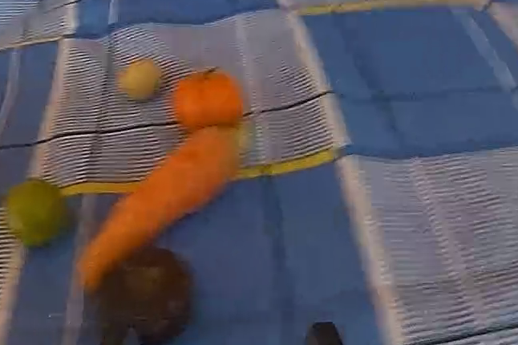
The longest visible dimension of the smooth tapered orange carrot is 10.0 centimetres.
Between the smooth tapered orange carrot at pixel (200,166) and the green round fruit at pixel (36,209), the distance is 8.1 centimetres.
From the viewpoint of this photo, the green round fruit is 22.3 centimetres away.
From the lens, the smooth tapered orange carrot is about 22.8 centimetres away.
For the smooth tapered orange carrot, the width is 2.4 centimetres.
